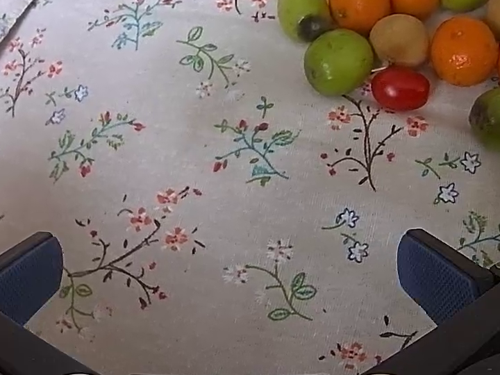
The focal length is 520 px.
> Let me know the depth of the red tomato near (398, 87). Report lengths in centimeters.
22.4 centimeters.
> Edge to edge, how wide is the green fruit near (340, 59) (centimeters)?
3.3 centimeters.
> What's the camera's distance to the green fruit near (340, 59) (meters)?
0.229 meters.
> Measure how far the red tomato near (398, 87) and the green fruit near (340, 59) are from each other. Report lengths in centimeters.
2.9 centimeters.
